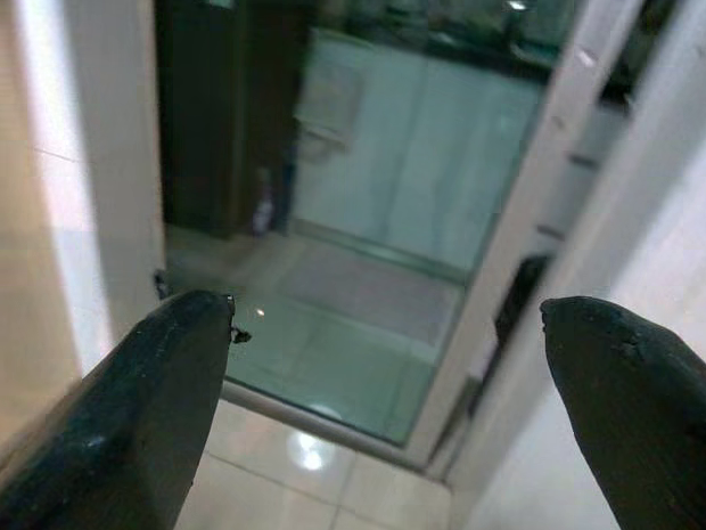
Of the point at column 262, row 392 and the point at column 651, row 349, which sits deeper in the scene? The point at column 262, row 392
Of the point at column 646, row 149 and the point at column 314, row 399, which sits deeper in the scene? The point at column 314, row 399
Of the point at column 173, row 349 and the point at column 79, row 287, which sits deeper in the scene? The point at column 79, row 287
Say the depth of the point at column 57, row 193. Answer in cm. ~68.6cm
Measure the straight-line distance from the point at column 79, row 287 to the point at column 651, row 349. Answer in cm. ~91.0cm
